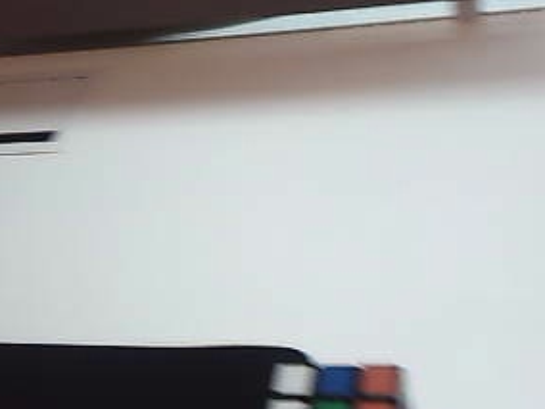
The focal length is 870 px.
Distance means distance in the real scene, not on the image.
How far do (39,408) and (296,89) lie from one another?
0.32 meters

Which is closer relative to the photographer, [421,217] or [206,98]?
[421,217]

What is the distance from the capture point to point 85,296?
547 mm

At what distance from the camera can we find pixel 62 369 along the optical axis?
1.632 feet

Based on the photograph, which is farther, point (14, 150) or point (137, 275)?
point (14, 150)

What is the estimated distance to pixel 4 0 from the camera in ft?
2.52

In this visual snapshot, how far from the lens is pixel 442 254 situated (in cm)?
50.9

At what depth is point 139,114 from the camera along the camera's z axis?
70.5 centimetres

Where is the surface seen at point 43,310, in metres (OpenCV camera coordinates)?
(-0.143, 0.066, 0.546)

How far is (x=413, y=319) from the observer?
0.47m

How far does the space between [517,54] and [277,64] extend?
19.1cm

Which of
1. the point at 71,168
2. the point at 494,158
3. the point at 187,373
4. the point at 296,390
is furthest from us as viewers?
the point at 71,168

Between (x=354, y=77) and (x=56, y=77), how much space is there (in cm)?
27.7

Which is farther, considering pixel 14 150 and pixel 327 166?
pixel 14 150

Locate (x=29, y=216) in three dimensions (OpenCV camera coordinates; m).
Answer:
(-0.174, 0.008, 0.627)

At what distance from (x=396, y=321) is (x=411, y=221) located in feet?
0.27

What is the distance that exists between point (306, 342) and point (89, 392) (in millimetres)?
122

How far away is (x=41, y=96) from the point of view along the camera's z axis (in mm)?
762

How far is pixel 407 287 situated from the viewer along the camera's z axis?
494 mm

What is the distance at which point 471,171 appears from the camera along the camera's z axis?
561 mm

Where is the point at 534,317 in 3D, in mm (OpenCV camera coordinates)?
(138, 60, 457)

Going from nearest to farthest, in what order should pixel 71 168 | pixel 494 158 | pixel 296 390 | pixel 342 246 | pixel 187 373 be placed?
pixel 296 390
pixel 187 373
pixel 342 246
pixel 494 158
pixel 71 168

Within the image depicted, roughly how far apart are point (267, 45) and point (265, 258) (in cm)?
27.0
